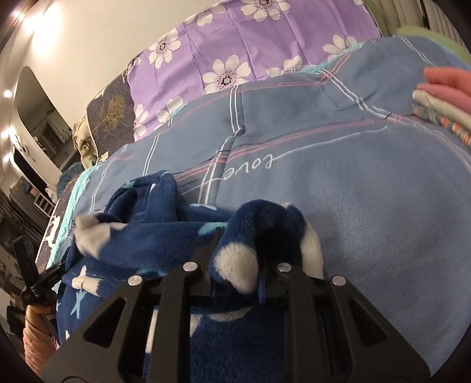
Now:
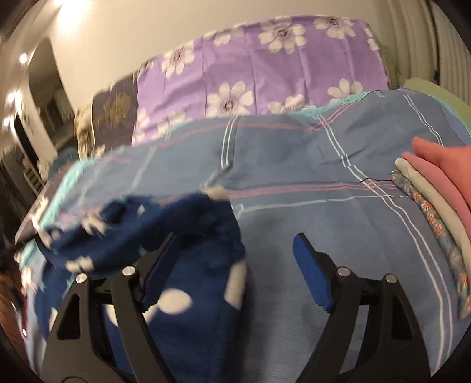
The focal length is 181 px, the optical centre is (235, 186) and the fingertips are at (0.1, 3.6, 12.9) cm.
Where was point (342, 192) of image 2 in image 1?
[373, 125]
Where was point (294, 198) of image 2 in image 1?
[325, 136]
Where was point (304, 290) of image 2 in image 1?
[371, 229]
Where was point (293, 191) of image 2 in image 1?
[321, 132]
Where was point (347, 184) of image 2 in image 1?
[374, 119]
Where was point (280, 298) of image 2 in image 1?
[350, 246]
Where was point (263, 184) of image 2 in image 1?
[284, 135]
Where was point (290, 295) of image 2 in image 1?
[358, 239]
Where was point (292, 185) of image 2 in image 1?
[316, 128]
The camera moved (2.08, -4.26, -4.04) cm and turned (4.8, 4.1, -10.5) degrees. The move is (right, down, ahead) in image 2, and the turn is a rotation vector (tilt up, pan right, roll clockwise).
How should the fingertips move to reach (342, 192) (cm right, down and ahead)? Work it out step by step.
In image 1: (373, 125)
Lens distortion: too large to triangulate
Estimated depth ≈ 24.4 cm
Right of the camera ≈ 16.6 cm
Down from the camera ≈ 0.9 cm
From the fingertips = (right, down, depth) - fingertips = (16.6, 0.9, 24.4) - (0.1, 3.6, 12.9) = (16.5, -2.7, 11.5) cm
Between the fingers? no
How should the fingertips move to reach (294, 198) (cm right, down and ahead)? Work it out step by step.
In image 1: (325, 136)
Lens distortion: too large to triangulate
Estimated depth ≈ 25.5 cm
Right of the camera ≈ 8.7 cm
Down from the camera ≈ 1.7 cm
From the fingertips = (right, down, depth) - fingertips = (8.7, 1.7, 25.5) - (0.1, 3.6, 12.9) = (8.6, -1.9, 12.6) cm
Between the fingers? no
